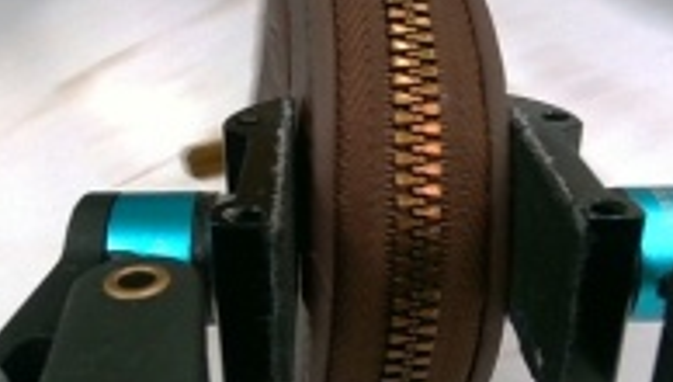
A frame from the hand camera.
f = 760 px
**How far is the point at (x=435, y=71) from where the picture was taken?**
9.9 centimeters

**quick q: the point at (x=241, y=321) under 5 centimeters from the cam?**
no

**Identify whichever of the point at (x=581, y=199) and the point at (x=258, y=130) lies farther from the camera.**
the point at (x=258, y=130)

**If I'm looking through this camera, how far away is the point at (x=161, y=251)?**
8.9 centimeters

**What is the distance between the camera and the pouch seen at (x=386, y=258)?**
9.2 centimeters

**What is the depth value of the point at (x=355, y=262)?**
9.3 centimeters

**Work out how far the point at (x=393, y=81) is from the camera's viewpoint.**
9.7 centimeters

